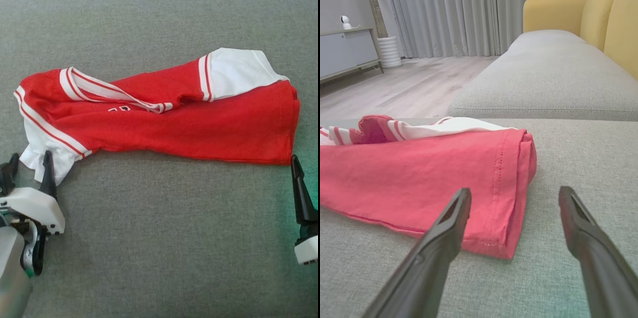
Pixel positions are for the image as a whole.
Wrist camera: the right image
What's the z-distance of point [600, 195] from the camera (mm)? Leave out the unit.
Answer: 175
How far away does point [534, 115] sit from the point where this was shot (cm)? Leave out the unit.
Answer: 51.5
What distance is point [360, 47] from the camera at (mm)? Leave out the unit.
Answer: 2608
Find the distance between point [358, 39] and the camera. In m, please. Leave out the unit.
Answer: 2.563
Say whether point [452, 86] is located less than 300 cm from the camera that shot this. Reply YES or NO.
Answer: YES
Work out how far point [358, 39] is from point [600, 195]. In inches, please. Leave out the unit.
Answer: 119.7
